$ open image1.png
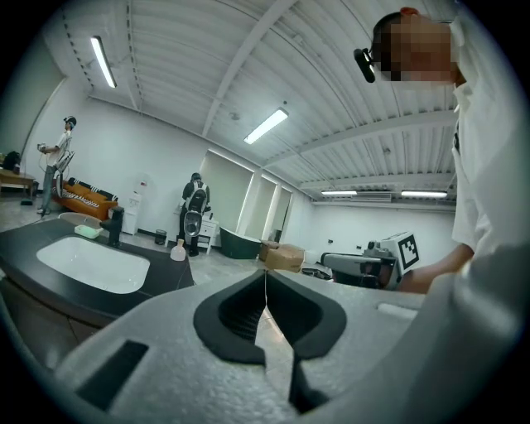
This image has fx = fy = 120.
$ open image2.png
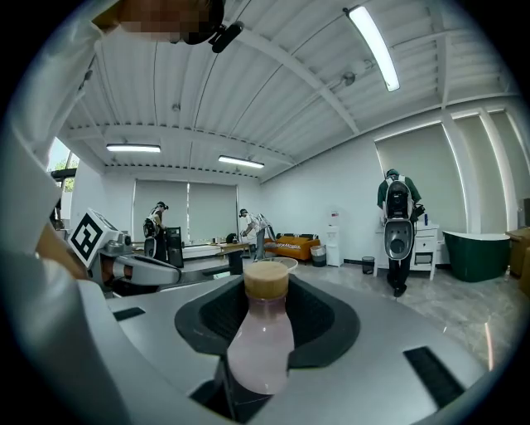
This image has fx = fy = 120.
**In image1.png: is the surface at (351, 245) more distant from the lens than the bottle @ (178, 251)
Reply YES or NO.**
YES

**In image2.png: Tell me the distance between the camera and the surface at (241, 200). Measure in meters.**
4.75

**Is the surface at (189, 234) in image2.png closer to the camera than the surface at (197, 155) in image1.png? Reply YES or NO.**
NO

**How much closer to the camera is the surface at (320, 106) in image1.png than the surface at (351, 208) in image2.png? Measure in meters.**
1.00

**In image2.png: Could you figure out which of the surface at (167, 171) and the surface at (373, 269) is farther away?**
surface at (167, 171)

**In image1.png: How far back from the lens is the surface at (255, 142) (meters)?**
3.00

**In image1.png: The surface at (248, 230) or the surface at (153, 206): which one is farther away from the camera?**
surface at (248, 230)

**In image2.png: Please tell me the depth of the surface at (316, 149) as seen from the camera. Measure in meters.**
2.95

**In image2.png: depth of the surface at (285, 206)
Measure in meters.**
4.19

